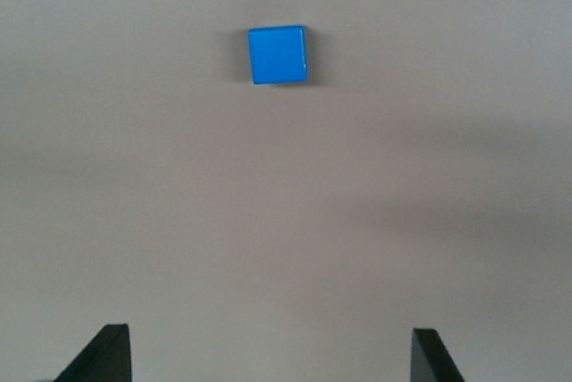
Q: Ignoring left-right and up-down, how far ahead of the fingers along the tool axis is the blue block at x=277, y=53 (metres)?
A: 0.286 m
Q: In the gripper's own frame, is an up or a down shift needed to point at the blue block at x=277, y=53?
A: up
